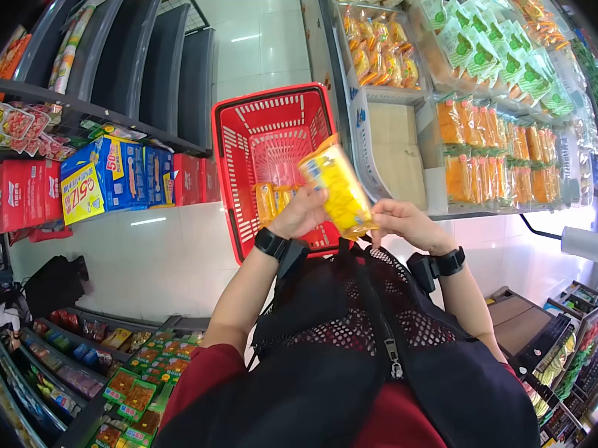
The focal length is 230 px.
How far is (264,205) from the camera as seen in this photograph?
0.765m

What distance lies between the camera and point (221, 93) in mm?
1391

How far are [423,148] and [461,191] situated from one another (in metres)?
0.166

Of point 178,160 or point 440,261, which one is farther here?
point 178,160

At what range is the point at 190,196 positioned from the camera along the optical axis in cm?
99.3

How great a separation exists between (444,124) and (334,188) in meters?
0.359

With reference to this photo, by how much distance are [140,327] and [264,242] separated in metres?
1.745

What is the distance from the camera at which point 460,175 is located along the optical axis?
0.427 metres

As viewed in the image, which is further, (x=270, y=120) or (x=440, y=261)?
(x=270, y=120)

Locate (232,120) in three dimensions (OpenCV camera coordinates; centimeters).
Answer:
(-21.8, -34.3, 68.2)

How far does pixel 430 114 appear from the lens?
45.9 cm

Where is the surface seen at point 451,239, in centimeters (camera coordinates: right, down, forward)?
(23.2, 2.1, 29.4)

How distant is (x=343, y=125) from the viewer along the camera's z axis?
569mm

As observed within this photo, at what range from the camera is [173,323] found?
1388 millimetres

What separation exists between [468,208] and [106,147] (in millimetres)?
1007

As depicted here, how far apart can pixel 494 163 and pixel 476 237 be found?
1.447m

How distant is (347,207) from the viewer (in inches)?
12.86

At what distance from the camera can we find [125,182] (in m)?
0.578

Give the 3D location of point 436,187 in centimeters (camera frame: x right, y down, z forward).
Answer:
(34.5, -9.6, 50.2)

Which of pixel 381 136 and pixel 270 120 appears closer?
pixel 381 136

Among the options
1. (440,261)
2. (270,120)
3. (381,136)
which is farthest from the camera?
(270,120)

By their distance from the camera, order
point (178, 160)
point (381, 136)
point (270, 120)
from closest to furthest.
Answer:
point (381, 136) < point (270, 120) < point (178, 160)

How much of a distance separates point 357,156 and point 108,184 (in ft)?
2.367
